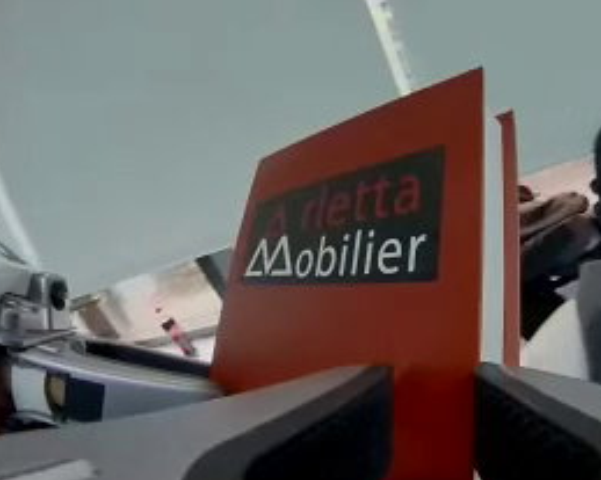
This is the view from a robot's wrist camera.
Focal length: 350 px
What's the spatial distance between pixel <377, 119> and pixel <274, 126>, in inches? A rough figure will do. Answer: Around 33 in.
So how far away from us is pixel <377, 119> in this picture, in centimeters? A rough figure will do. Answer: Looks like 15 cm.
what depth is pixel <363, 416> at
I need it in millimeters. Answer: It's 92 mm away.
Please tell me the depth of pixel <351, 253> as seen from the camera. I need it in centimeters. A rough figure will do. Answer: It's roughly 14 cm from the lens.
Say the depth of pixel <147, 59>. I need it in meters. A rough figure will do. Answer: Roughly 0.99 m.
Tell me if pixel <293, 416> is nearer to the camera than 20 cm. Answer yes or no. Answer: Yes.
